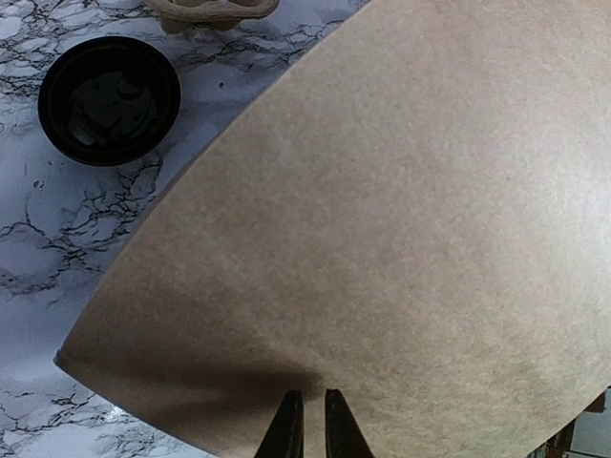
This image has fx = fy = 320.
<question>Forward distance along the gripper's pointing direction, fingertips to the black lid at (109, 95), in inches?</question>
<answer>4.9 inches</answer>
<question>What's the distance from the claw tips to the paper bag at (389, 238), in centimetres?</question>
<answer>5.9 centimetres</answer>
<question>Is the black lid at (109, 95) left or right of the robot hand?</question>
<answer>Left</answer>
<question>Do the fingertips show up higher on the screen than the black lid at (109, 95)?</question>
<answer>No</answer>
